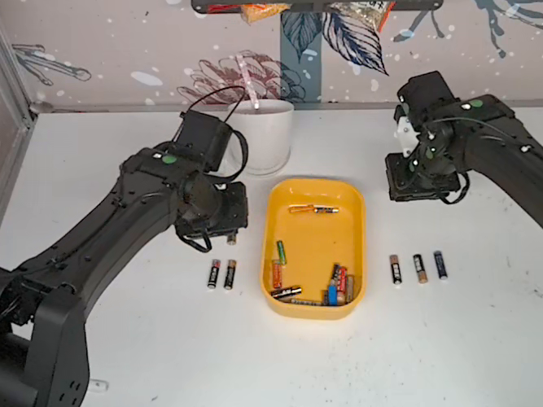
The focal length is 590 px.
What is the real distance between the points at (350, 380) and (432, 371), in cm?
12.5
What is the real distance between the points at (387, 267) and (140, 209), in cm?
53.2
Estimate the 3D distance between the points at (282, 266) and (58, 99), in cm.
62.7
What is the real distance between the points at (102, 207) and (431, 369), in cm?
57.2
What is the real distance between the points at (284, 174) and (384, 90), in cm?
30.7
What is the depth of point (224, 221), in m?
0.806
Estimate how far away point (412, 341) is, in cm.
91.7
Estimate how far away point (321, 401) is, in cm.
85.9
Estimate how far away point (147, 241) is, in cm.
61.3
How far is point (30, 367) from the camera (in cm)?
46.5
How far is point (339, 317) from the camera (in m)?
0.936
